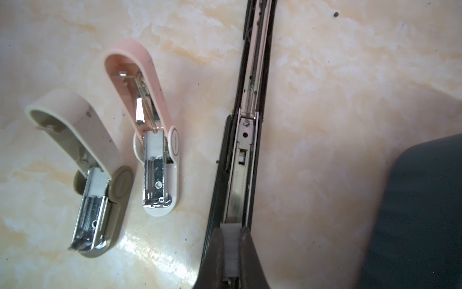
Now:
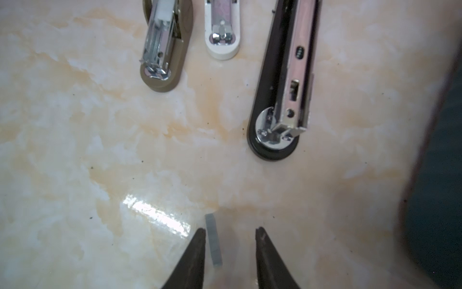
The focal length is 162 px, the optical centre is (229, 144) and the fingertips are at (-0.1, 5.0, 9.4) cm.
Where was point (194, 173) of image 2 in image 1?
out of view
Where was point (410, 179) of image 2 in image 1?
out of view
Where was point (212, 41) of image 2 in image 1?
[149, 205]
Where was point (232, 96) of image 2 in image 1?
[170, 253]
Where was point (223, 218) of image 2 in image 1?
out of view
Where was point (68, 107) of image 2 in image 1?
out of view
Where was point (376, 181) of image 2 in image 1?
out of view
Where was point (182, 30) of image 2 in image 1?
[115, 197]
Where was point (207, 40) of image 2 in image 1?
[143, 204]
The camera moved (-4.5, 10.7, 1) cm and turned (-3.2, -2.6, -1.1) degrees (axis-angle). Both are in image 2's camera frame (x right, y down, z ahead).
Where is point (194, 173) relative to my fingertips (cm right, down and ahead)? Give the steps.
Match in image 1: out of view, so can't triangulate
Estimated depth ≈ 11.8 cm
Right of the camera = (x - centre x) · depth / focal length = (194 - 229) · 11.8 / 162 = -2.5 cm
Down from the camera = (y - centre y) · depth / focal length = (173 - 144) · 11.8 / 162 = 2.1 cm
Offset = (right, down, depth) - fingertips = (-2.5, 2.1, 11.8) - (-0.1, 5.0, 9.4) = (-2.4, -2.9, 2.4) cm
Would the fingertips close on that exact spot? no
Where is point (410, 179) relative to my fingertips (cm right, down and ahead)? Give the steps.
Match in image 1: out of view, so can't triangulate
Estimated depth ≈ 11.8 cm
Right of the camera ≈ 13.2 cm
Down from the camera ≈ 2.4 cm
Offset = (right, down, depth) - fingertips = (13.2, 2.4, 11.8) - (-0.1, 5.0, 9.4) = (13.3, -2.6, 2.4) cm
Would the fingertips close on that exact spot? no
